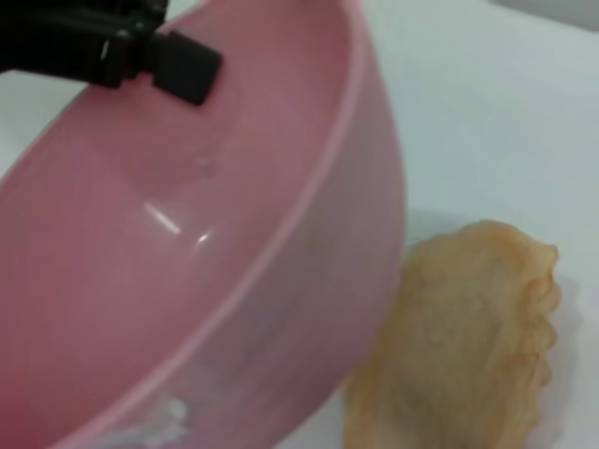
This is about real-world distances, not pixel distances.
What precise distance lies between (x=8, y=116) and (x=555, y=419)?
41.9cm

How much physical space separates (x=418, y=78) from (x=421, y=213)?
0.106 meters

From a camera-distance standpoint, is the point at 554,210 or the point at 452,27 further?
the point at 452,27

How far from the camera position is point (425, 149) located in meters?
0.302

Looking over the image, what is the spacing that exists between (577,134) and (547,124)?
0.015 metres

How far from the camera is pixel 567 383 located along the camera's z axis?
21.2 centimetres

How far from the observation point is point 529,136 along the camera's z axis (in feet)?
0.954

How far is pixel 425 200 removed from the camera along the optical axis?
280 millimetres

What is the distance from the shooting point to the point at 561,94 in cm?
30.4

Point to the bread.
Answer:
(468,338)

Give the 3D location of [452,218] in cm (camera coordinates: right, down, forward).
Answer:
(7.0, -0.4, 26.9)

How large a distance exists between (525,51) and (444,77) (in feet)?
0.158

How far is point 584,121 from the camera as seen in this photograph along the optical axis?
288mm

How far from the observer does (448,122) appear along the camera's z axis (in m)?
0.311

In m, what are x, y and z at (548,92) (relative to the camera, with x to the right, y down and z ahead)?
(0.130, -0.072, 0.307)

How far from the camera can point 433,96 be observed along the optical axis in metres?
0.328
